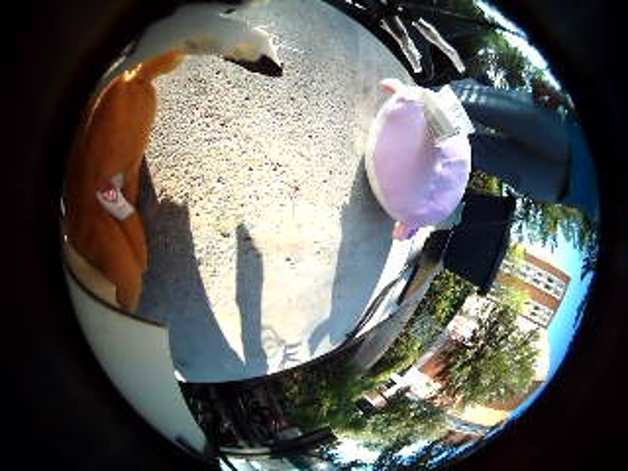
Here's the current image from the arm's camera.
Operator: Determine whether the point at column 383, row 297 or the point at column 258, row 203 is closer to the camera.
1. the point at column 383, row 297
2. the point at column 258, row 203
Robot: 2
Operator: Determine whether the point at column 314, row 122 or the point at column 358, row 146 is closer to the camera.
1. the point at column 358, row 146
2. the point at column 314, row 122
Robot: 2
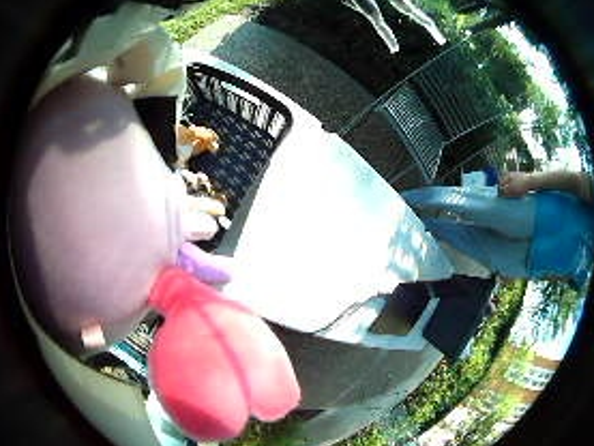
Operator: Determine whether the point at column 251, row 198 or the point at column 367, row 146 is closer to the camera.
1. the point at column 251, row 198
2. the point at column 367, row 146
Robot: 1
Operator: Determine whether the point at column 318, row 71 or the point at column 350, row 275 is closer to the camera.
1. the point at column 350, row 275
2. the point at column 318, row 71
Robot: 1
